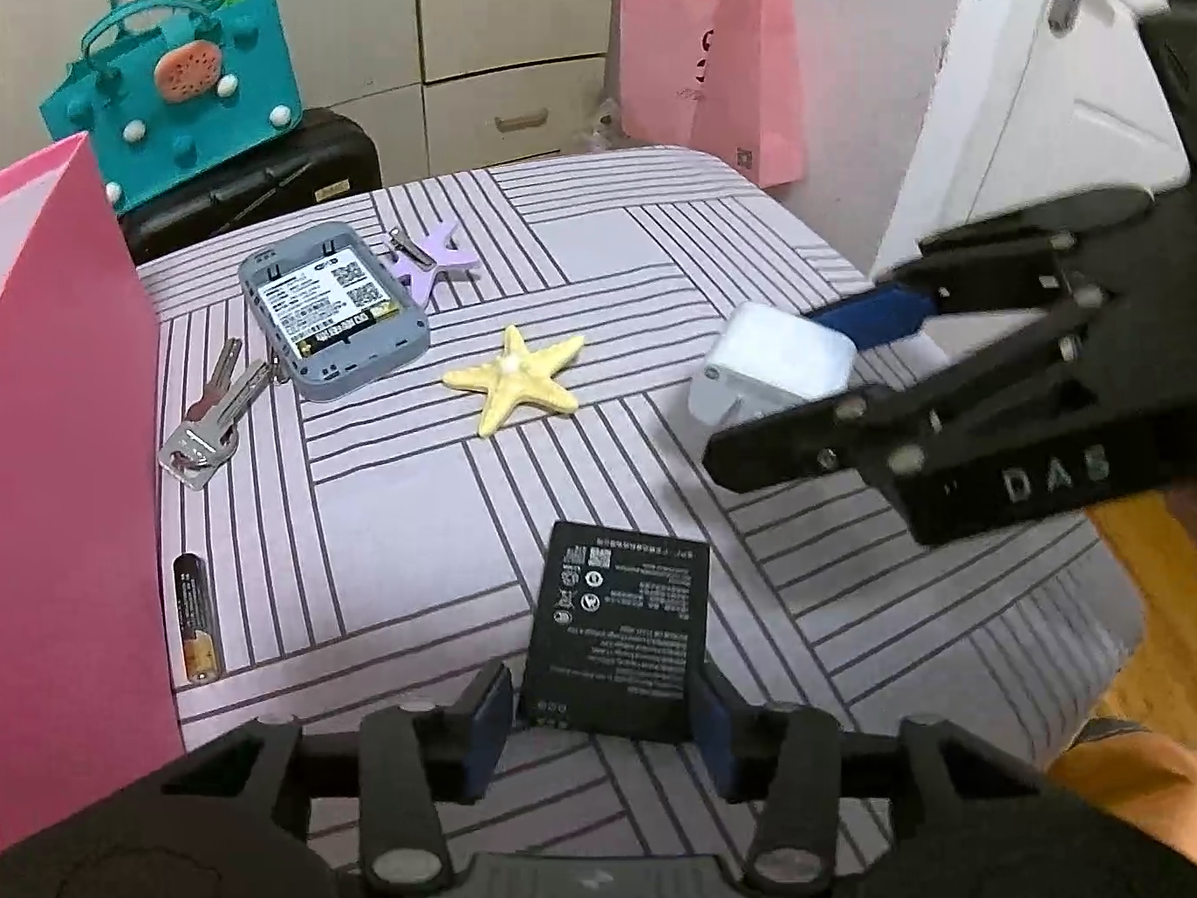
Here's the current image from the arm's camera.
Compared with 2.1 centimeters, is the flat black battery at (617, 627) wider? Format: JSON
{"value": true}
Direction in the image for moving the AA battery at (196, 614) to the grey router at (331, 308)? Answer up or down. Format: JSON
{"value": "up"}
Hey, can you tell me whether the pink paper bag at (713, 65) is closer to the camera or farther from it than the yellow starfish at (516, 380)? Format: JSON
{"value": "farther"}
